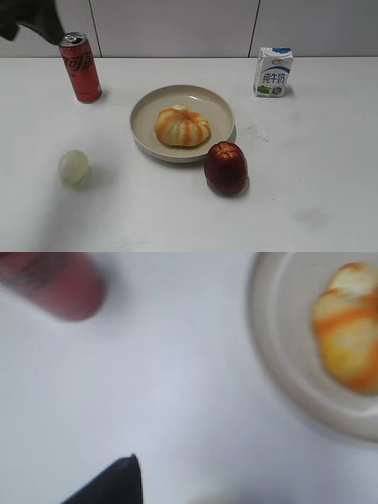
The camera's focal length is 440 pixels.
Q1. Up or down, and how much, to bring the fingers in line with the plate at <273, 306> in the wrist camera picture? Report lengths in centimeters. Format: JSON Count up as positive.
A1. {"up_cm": 0.1}

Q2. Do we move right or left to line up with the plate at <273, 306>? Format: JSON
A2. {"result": "right"}

